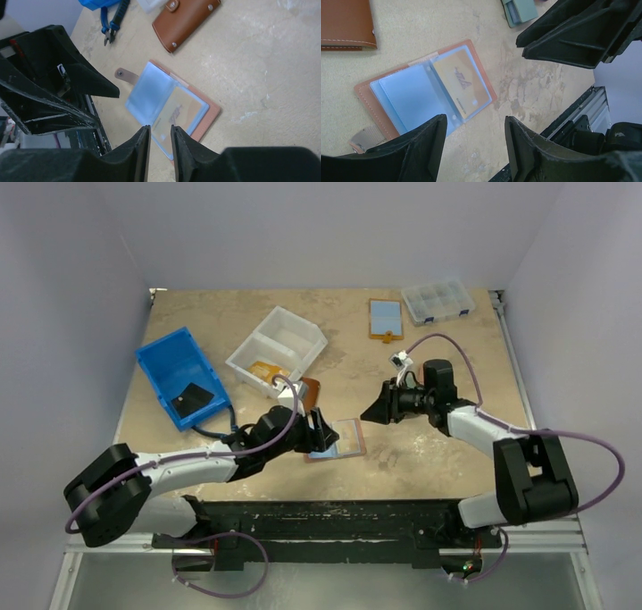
Query: Range to the light-blue credit card located at 409,94 (millimetres)?
Result: Somewhere near 183 millimeters.
Query: Range to the tan-orange card located at 462,83 (millimetres)?
Result: Somewhere near 229 millimeters.
Query: Is the tan-orange card located at 462,83 left or right of the gripper, and by how much (millimetres)?
Result: Around 23 millimeters to the left.
Query: How far does the light-blue credit card located at 409,94 sit to either side of the jaws (millimetres)?
Result: 76 millimeters to the left, more or less.
